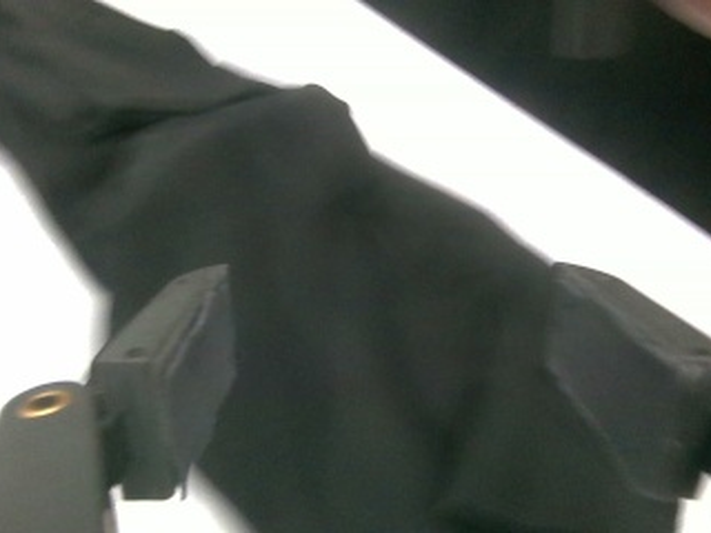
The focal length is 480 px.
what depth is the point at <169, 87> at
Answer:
The camera is 28.1cm from the point at <169, 87>.
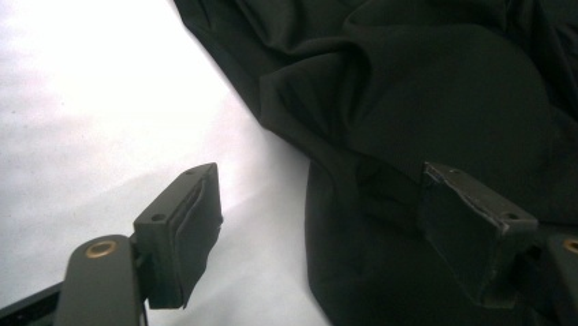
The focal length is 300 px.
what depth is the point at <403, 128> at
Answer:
The camera is 13.5cm from the point at <403, 128>.
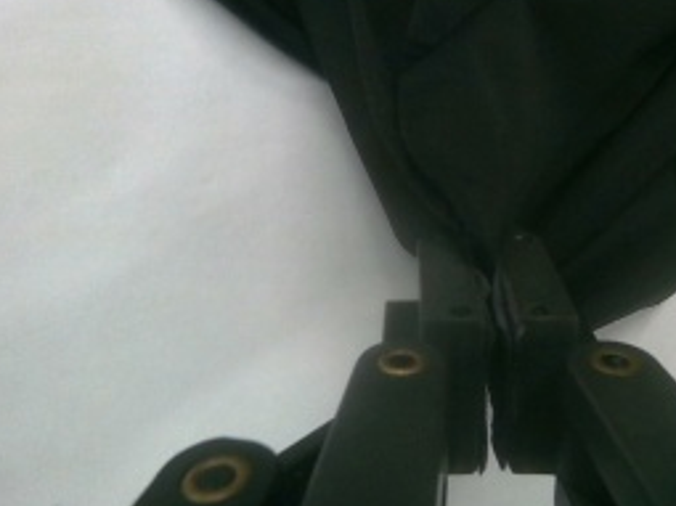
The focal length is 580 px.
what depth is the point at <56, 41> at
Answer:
The camera is 15.9cm from the point at <56, 41>.
